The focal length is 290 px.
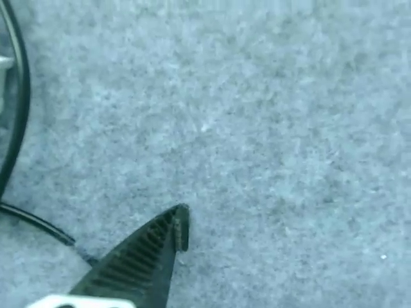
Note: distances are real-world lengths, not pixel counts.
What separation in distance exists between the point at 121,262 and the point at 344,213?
3.50 inches

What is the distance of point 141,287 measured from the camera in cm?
8.1

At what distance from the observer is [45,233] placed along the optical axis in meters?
0.120

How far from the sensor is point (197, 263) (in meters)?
0.123

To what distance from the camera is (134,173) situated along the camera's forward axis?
0.382ft

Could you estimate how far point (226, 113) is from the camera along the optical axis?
0.374 ft

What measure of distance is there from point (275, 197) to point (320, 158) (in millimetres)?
24

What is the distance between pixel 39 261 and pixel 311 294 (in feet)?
0.381

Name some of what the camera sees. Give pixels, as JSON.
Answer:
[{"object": "black cable", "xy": [16, 129]}]

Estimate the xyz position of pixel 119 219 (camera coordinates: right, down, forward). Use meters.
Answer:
(-0.039, 0.027, 0.120)

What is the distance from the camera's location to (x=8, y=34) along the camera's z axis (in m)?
0.105

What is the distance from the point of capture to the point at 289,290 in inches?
4.93

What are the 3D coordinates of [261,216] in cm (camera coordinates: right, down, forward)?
(2.0, 2.6, 12.1)

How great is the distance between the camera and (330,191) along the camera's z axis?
0.120 meters

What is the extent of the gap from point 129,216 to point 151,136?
3.4 centimetres
